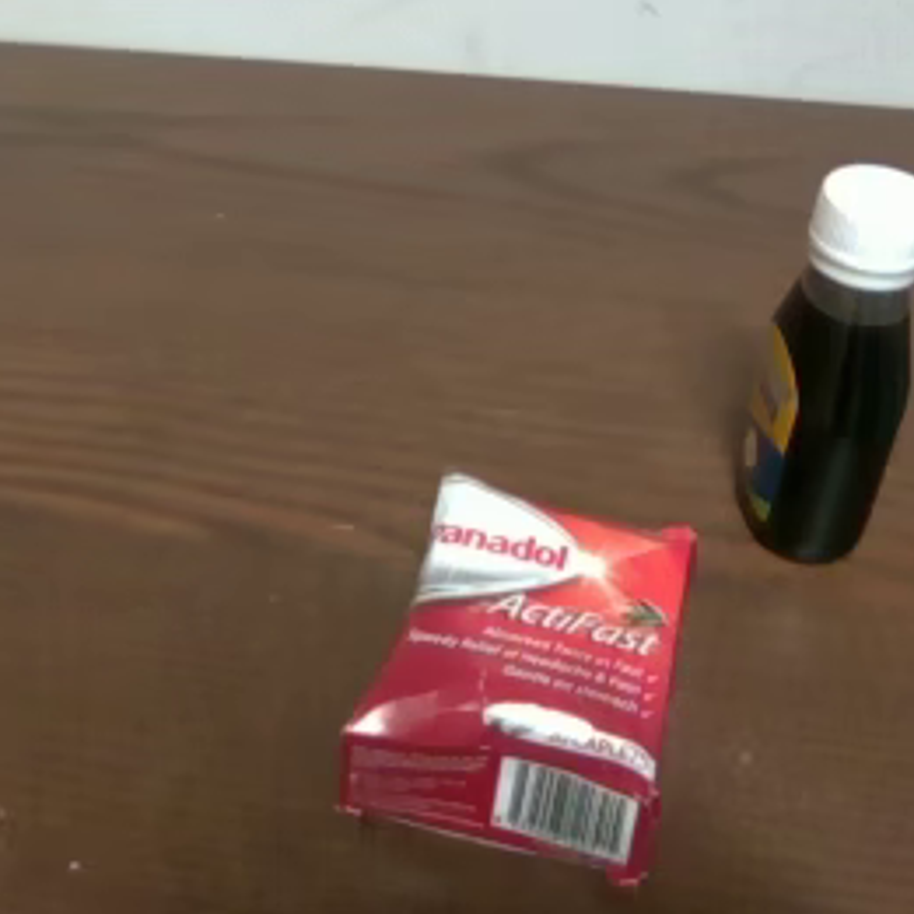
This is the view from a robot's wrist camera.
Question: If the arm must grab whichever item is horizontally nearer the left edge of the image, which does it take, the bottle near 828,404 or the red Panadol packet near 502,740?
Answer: the red Panadol packet

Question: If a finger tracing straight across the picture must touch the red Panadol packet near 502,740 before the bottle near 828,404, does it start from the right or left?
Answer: left

